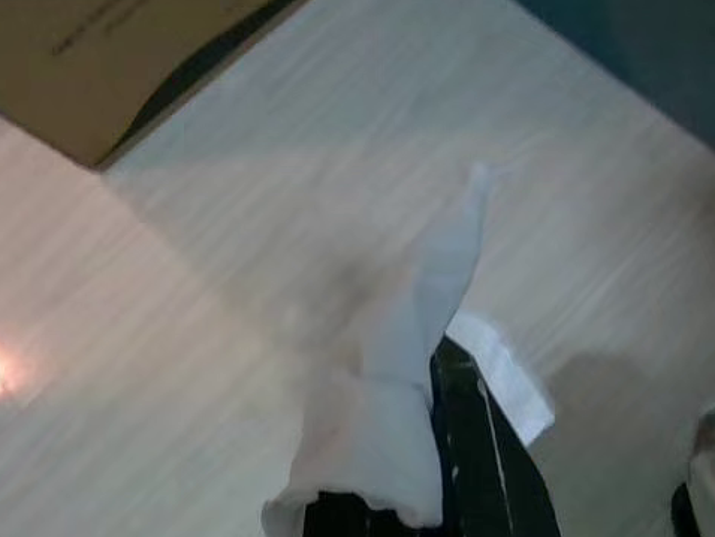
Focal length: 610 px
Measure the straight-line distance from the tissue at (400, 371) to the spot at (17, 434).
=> It comes to 74.6 centimetres.
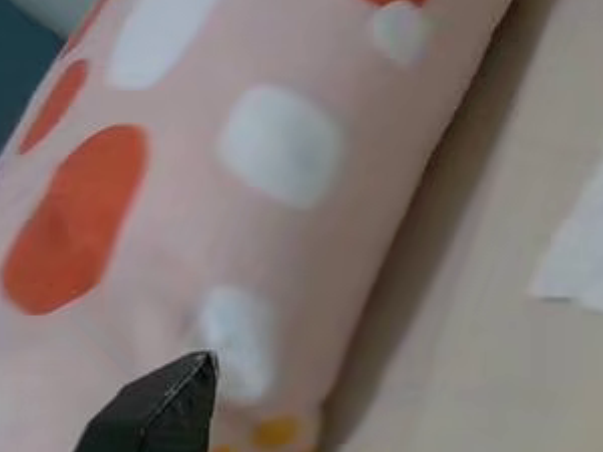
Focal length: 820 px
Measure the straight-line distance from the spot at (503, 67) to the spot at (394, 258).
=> It comes to 10.0 centimetres.
